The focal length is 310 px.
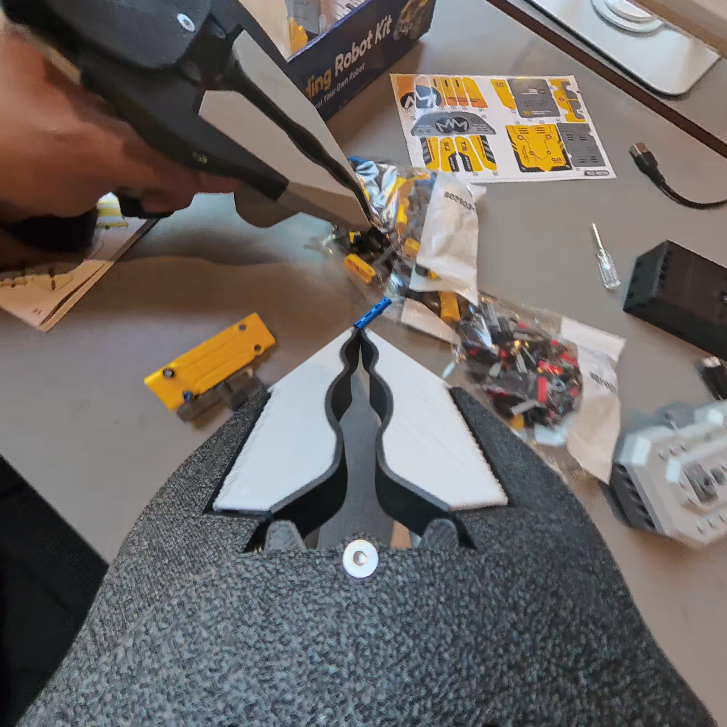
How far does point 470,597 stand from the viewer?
4.7 cm

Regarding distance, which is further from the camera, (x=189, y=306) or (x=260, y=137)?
(x=189, y=306)

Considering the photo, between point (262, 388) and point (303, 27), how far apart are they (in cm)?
28.0

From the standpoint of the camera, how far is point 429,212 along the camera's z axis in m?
0.216

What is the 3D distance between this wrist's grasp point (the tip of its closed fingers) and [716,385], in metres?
0.271

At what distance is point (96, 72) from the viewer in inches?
3.91

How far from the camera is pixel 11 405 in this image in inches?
7.08

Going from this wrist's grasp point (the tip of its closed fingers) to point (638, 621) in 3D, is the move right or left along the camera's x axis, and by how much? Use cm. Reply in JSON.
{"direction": "right", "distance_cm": 4.4}

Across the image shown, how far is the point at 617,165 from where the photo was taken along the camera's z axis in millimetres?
285

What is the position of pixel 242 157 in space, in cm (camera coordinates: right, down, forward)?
(-5.1, -8.7, 12.8)

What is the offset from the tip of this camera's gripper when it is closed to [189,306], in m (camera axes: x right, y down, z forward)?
(-0.118, -0.025, 0.055)

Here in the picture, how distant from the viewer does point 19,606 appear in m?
0.229

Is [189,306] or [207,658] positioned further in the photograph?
[189,306]

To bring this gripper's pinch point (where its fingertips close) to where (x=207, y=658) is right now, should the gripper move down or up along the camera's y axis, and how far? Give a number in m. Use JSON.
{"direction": "down", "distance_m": 0.054}

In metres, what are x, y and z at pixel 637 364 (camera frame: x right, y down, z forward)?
(0.207, 0.000, 0.231)

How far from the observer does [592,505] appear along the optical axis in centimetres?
19.9

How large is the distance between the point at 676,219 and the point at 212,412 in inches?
16.43

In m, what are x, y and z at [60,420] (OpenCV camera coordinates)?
(-0.179, 0.034, 0.181)

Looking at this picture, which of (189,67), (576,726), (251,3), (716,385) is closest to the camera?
(576,726)

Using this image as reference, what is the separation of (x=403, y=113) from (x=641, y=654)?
13.91 inches

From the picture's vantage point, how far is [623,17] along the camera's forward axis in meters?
0.332

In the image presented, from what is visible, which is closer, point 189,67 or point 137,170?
point 189,67

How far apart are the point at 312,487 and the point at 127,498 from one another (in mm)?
170

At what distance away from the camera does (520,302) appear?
235mm

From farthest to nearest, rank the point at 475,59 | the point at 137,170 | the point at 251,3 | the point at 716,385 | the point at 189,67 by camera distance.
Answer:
the point at 475,59
the point at 716,385
the point at 251,3
the point at 137,170
the point at 189,67

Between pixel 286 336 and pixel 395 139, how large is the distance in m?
0.202

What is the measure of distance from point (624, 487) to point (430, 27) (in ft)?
1.457
